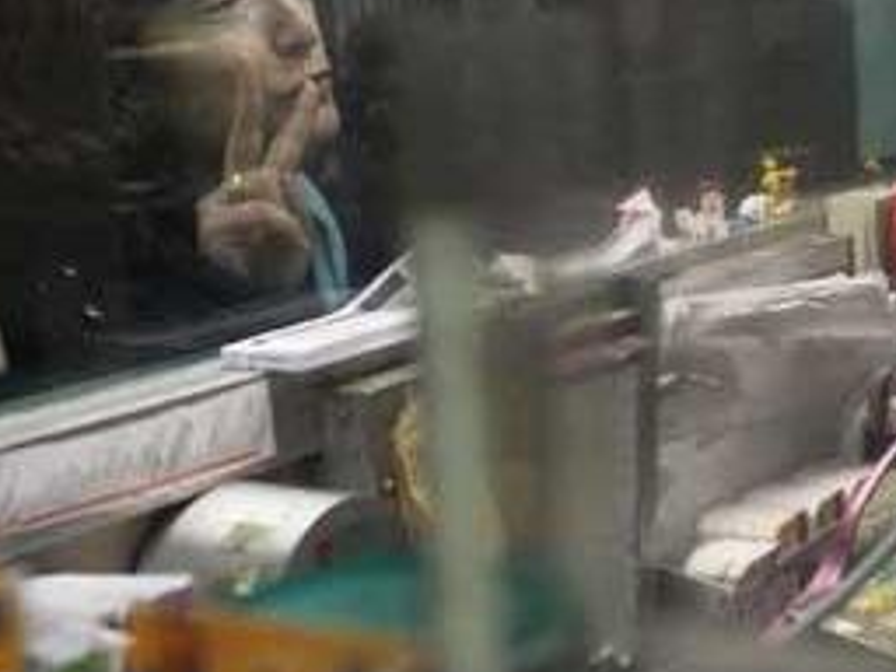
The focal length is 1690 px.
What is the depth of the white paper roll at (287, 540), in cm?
136.5
